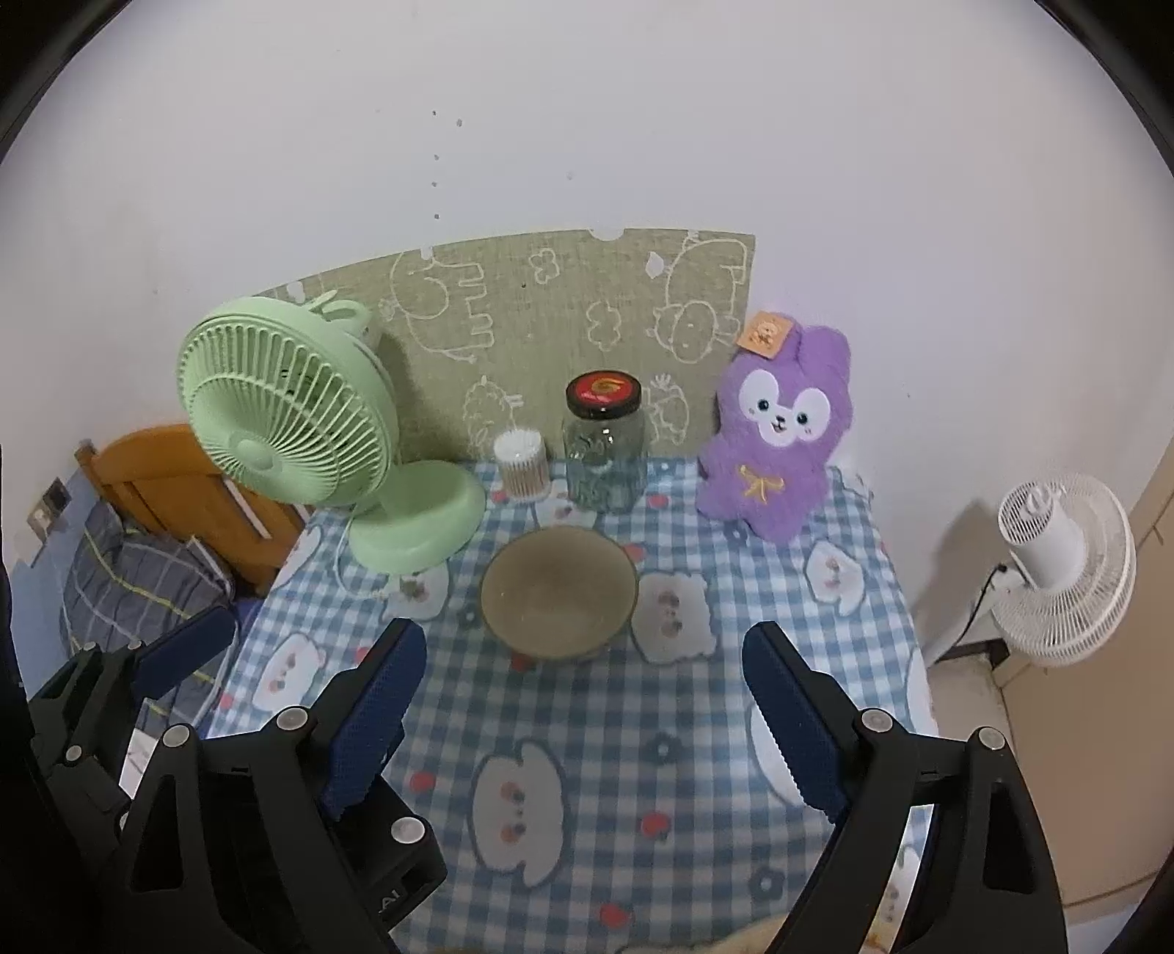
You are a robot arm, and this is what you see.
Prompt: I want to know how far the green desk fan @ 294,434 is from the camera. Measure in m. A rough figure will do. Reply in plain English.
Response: Looking through the camera, the green desk fan @ 294,434 is about 0.27 m away.

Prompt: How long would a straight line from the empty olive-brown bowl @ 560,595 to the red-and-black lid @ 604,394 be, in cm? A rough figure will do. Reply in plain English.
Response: distance from the empty olive-brown bowl @ 560,595 to the red-and-black lid @ 604,394 is roughly 19 cm

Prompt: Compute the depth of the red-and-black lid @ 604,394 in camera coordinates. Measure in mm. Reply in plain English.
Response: The red-and-black lid @ 604,394 lies at roughly 410 mm from the camera.

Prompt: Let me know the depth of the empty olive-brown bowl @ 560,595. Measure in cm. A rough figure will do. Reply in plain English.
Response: The empty olive-brown bowl @ 560,595 has a depth from the camera of 39 cm.

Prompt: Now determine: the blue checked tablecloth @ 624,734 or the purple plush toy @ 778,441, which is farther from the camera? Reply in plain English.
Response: Comparing the blue checked tablecloth @ 624,734 with the purple plush toy @ 778,441, the object at greater depth is the purple plush toy.

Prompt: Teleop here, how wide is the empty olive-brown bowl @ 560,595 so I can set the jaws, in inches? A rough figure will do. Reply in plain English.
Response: Measured across, the empty olive-brown bowl @ 560,595 comes to 5 in.

